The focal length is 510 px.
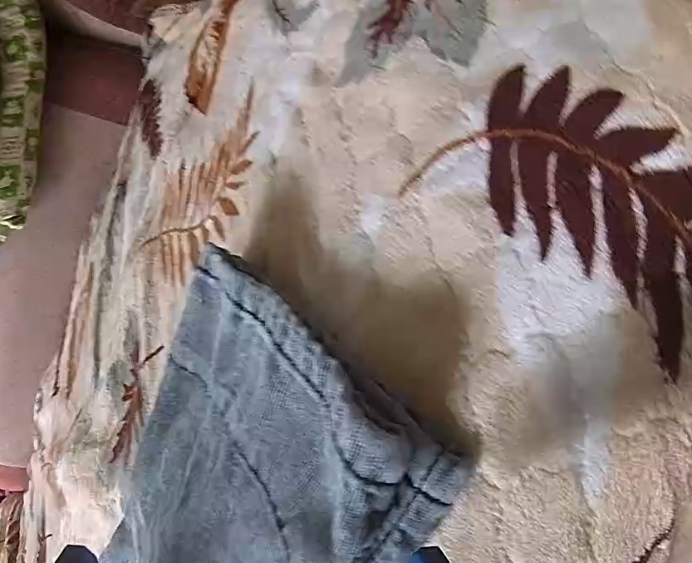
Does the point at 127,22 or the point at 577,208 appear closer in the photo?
the point at 577,208

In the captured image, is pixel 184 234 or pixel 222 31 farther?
pixel 222 31

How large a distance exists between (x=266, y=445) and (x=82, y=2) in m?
0.687

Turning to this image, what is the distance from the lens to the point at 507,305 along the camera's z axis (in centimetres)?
14.5

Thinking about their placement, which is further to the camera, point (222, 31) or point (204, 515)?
point (222, 31)

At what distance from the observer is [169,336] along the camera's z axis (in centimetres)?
33.1

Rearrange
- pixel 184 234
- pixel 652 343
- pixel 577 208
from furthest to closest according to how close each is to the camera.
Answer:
pixel 184 234
pixel 577 208
pixel 652 343

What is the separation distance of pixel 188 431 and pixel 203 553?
0.209 ft

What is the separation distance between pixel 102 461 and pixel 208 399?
23.2 centimetres

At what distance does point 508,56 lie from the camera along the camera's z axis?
16.4cm

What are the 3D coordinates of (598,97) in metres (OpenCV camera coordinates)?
(0.078, -0.060, 0.137)

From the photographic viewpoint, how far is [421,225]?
177mm

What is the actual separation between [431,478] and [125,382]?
1.066 ft

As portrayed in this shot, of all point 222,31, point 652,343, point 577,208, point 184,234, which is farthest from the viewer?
point 222,31

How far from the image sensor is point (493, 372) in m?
0.143

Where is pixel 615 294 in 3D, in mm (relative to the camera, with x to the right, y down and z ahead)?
(72, -1, 124)

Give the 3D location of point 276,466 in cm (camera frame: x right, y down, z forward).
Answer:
(-2.5, 6.8, 17.8)

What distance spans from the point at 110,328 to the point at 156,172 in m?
0.154

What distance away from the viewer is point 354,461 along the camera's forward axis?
0.467 feet

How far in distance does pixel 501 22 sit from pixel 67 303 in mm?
728

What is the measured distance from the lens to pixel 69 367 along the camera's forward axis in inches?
22.21

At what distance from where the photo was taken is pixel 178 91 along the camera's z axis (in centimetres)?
46.6

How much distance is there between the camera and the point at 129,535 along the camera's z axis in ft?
0.919
